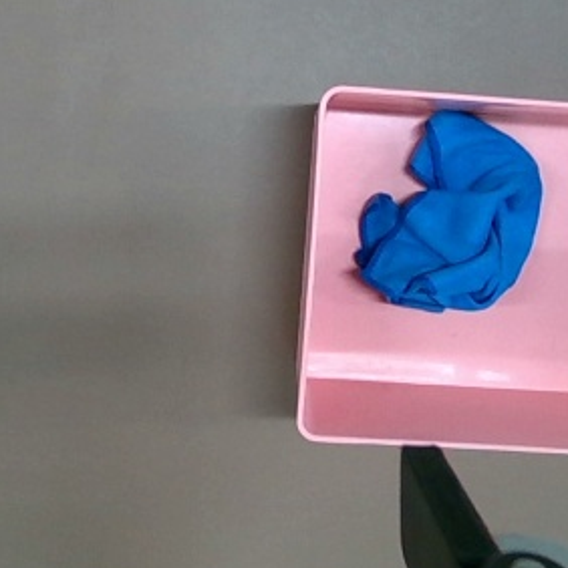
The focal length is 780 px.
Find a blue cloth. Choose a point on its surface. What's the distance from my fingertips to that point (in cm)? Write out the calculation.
Where the fingertips would meet: at (170, 462), depth: about 16.4 cm
Blue cloth: at (452, 246), depth: about 57.8 cm
Forward = object depth - fingertip depth = 57.8 - 16.4 = 41.4 cm
Right of the fingertips: about 18.1 cm
Down from the fingertips: about -0.9 cm
Straight-line distance = sqrt(forward^2 + right^2 + down^2) = sqrt(41.4^2 + 18.1^2 + (-0.9)^2) = 45.2 cm
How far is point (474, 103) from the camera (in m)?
0.55
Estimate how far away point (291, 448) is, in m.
0.64
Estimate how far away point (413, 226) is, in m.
0.59
